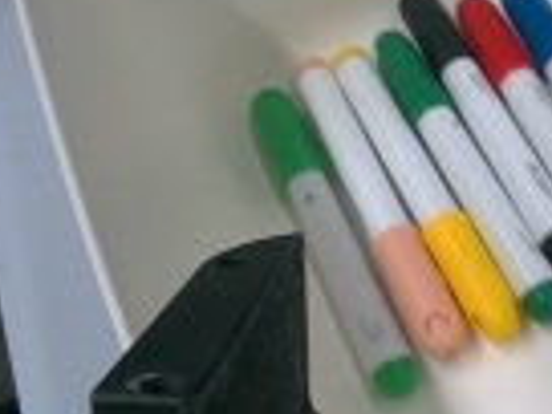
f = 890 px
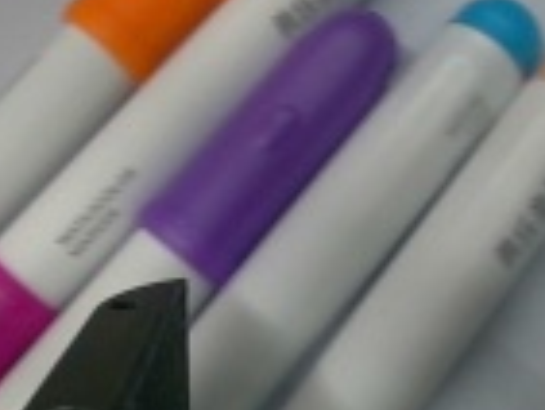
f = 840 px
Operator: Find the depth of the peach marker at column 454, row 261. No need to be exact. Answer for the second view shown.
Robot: ~113 millimetres
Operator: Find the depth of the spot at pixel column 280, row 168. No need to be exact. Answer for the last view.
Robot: ~124 millimetres
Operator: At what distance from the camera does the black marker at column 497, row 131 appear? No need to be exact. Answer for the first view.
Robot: ~299 millimetres
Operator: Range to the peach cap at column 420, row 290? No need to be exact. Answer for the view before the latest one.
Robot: ~279 millimetres
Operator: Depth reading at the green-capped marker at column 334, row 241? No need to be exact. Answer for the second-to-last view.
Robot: ~302 millimetres
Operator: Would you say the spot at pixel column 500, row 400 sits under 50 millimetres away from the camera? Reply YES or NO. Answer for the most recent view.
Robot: NO
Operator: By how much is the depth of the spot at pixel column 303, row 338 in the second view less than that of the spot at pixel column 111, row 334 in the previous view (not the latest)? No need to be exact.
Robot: 225 millimetres
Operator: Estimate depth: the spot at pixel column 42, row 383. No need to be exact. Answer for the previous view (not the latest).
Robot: ~341 millimetres
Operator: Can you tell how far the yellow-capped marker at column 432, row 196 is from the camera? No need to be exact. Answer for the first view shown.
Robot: ~294 millimetres
